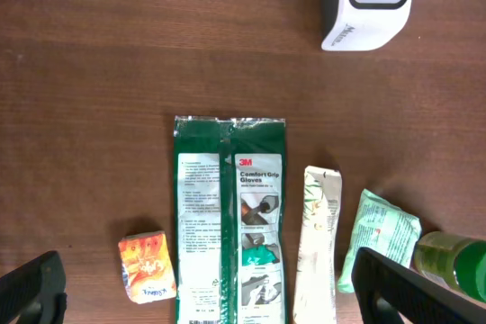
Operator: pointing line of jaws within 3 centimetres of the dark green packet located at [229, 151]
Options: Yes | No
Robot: No
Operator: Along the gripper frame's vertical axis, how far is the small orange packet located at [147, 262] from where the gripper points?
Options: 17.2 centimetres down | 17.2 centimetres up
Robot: 17.2 centimetres down
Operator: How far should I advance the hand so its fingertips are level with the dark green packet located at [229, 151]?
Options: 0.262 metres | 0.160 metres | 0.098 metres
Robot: 0.262 metres
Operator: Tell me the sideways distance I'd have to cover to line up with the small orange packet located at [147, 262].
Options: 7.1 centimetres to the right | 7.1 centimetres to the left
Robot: 7.1 centimetres to the left
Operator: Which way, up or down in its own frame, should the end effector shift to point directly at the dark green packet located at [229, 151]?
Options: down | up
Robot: down
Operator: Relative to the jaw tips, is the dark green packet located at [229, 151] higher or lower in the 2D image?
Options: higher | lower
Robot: higher
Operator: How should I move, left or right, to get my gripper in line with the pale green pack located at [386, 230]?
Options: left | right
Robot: right
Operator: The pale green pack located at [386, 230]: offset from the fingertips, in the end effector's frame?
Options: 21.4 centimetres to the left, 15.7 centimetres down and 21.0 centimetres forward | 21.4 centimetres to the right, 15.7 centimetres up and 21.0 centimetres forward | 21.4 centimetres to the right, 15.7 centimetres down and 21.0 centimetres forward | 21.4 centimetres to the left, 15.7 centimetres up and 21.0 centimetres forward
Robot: 21.4 centimetres to the right, 15.7 centimetres down and 21.0 centimetres forward
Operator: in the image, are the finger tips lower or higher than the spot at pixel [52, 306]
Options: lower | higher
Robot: higher
